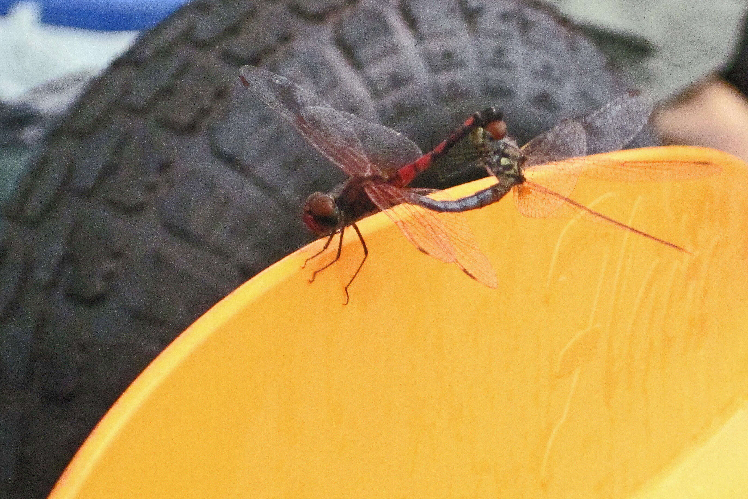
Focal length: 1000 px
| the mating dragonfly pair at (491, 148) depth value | 141 millimeters. |
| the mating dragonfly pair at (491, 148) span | 69 millimeters. |
